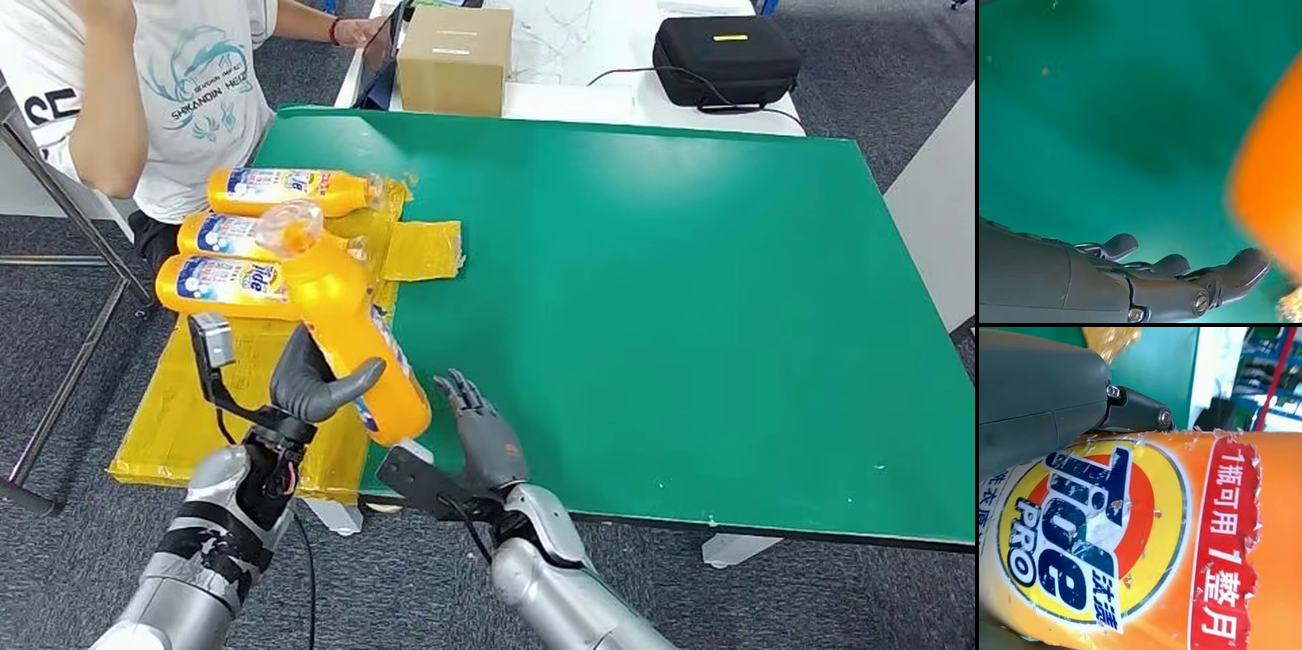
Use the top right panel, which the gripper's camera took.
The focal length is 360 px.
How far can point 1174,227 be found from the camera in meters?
0.295

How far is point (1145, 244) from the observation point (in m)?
0.294

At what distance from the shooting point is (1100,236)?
0.909 ft

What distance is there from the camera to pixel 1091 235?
0.900 feet

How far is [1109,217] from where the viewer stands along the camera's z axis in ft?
0.895

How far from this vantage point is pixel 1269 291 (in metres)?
0.398
